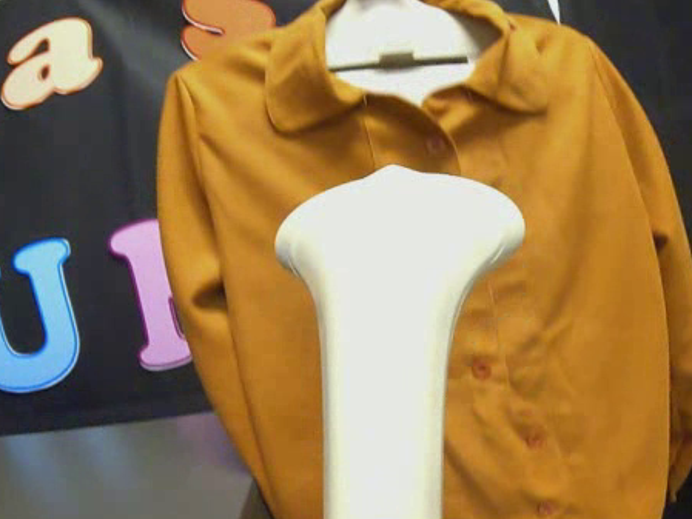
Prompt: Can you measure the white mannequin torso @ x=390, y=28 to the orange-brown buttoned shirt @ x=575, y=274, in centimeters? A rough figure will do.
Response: That's roughly 30 cm.

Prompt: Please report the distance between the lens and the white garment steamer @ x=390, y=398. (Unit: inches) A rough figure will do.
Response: Around 5 in.

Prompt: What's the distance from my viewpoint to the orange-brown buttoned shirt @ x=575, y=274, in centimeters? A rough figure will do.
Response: The camera is 39 cm from the orange-brown buttoned shirt @ x=575, y=274.

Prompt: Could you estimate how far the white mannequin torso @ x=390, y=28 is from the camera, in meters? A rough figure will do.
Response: It's roughly 0.42 m from the lens.

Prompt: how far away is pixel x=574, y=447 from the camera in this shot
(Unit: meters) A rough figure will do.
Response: Roughly 0.38 m from the viewpoint.

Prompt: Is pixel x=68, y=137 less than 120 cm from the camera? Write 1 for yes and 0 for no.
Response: 1

